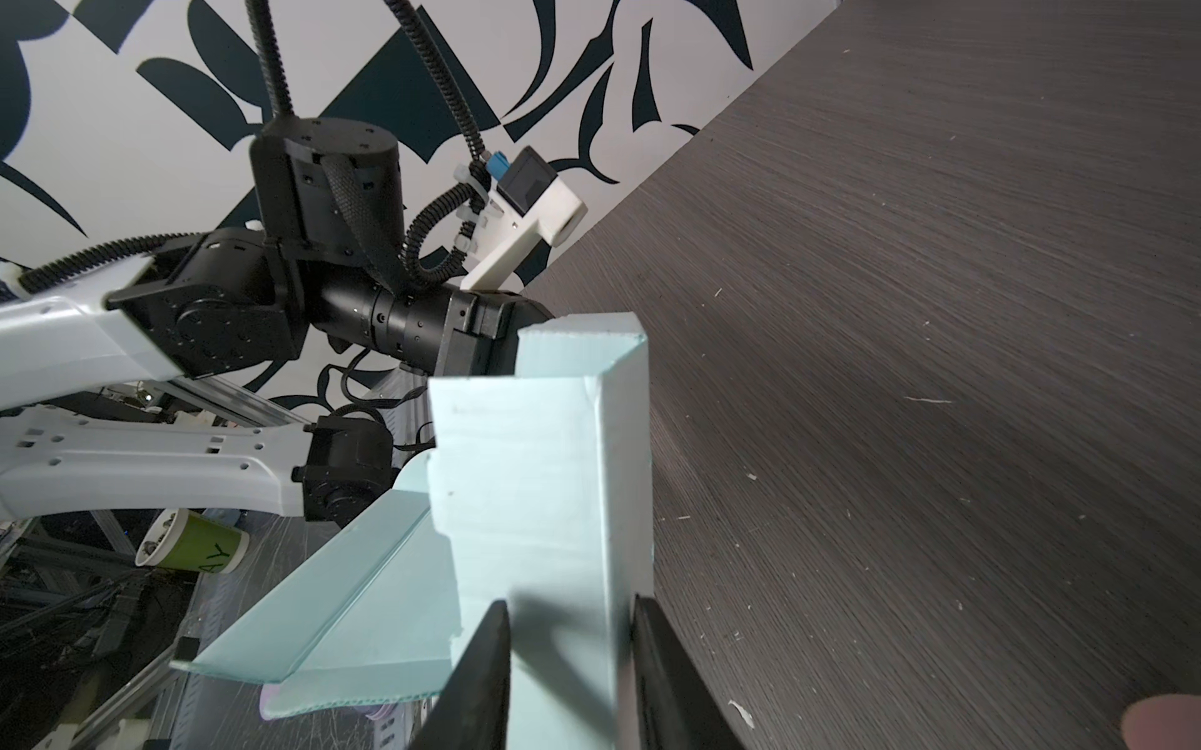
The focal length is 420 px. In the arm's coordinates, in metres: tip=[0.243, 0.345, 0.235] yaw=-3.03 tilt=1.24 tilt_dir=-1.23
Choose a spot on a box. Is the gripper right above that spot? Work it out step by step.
Box: pixel (532, 467)
Spot straight below the gripper: (568, 618)
Offset right in the image ≈ 0.012 m, after correcting for the viewing angle (in raw pixels, the point is left of the landing spot)
Offset up in the image ≈ 0.017 m
Image right, in the arm's axes = (cos(yaw), sin(yaw)) = (cos(-3.03), sin(-3.03)) = (-0.994, -0.111)
Image up, in the arm's axes = (-sin(yaw), cos(yaw)) = (0.111, -0.994)
Move = offset right × image right + offset up × image up = 0.012 × (-0.994, -0.111) + 0.017 × (0.111, -0.994) = (-0.010, -0.018) m
Goal = tip + move = (0.243, 0.345) + (-0.010, -0.018) = (0.233, 0.327) m
Distance to move = √((-0.010)² + (-0.018)²) = 0.021 m
Lined up (within 0.02 m)? 0.021 ≥ 0.02, so no
